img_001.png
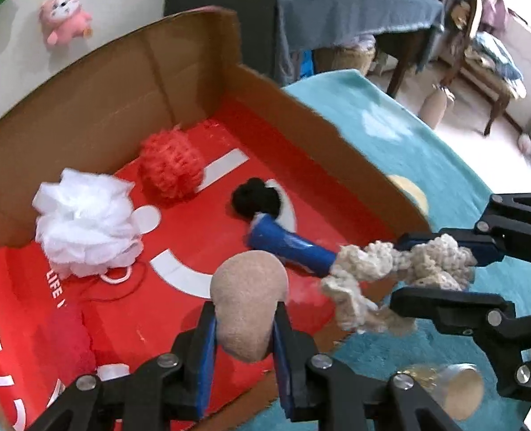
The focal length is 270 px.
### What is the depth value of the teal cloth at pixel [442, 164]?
11.5 inches

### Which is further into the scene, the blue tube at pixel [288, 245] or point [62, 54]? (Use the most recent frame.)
Point [62, 54]

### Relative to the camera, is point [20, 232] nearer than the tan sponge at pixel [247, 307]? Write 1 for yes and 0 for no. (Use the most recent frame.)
0

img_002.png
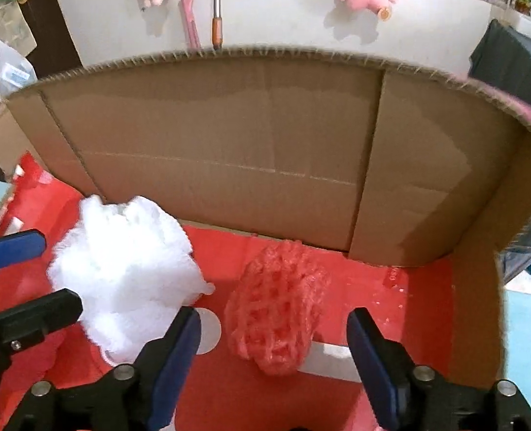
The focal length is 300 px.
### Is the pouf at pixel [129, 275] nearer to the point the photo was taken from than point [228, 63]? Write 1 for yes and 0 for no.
0

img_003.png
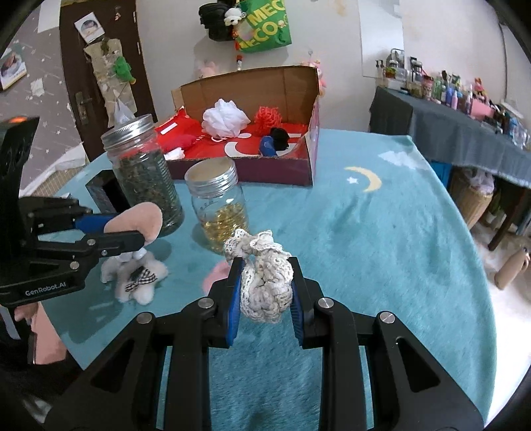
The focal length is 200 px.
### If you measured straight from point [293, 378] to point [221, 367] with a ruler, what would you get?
1.9 inches

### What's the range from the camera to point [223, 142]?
15.2 inches

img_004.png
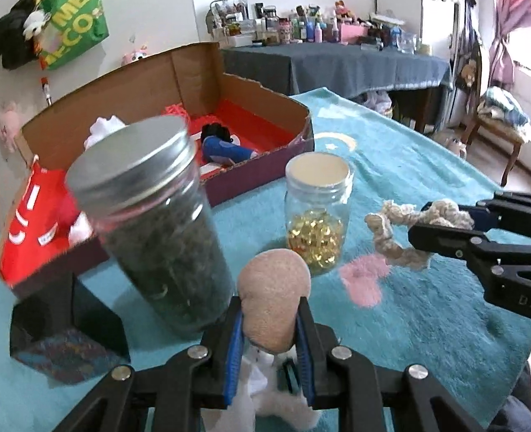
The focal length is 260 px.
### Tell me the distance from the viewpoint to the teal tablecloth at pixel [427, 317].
5.6 inches

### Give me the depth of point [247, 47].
41.3 inches

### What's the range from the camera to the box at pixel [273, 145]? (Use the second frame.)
5.7 inches

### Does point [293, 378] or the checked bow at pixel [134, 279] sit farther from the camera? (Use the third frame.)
The checked bow at pixel [134, 279]

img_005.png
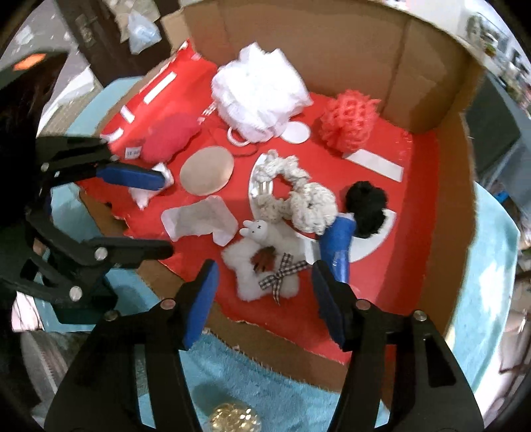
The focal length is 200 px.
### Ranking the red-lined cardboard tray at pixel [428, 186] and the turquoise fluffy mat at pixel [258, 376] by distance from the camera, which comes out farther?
The red-lined cardboard tray

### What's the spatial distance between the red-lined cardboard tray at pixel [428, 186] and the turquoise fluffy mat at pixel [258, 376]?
8.7 inches

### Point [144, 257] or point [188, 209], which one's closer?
Point [144, 257]

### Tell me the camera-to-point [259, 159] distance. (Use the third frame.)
9.1 inches

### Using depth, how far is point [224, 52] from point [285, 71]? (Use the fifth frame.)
5.1 inches

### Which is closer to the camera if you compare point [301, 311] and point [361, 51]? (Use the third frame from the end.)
Point [301, 311]

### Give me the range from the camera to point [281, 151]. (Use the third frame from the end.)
13.0 inches

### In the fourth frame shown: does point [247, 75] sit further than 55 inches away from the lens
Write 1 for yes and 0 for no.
0

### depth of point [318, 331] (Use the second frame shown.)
6.9 inches

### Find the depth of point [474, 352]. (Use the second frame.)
4.1 inches

